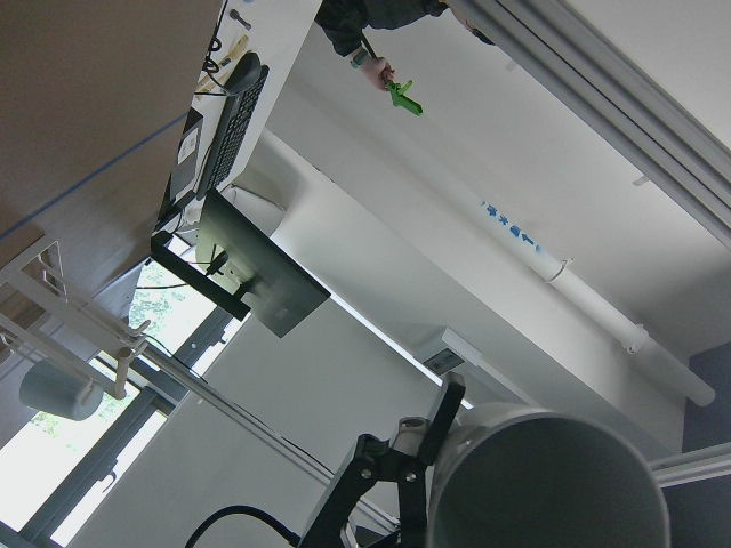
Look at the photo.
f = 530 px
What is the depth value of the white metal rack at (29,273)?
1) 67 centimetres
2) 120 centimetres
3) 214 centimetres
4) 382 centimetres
1) 67 centimetres
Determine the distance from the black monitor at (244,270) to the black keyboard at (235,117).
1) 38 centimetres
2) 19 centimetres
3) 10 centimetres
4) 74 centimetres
1) 38 centimetres
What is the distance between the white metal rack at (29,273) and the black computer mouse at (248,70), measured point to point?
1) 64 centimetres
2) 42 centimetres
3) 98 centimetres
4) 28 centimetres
1) 64 centimetres
